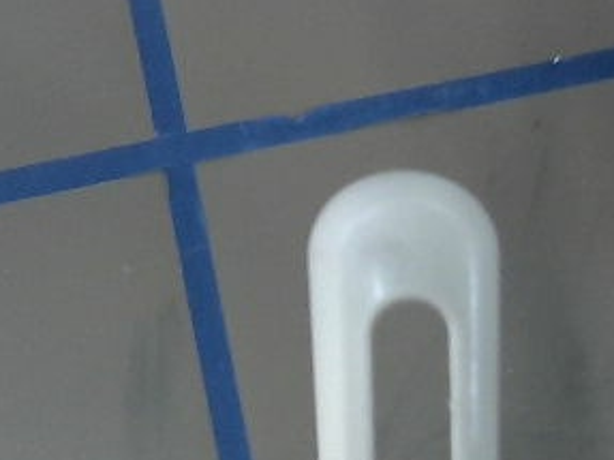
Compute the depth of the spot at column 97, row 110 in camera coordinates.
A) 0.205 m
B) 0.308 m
B)
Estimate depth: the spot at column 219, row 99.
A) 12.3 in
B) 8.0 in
A)
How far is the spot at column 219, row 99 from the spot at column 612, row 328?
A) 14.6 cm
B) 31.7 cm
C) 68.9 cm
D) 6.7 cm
A)
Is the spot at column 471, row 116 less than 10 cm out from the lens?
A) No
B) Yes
A)
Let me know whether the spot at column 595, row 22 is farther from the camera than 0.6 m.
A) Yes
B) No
B)
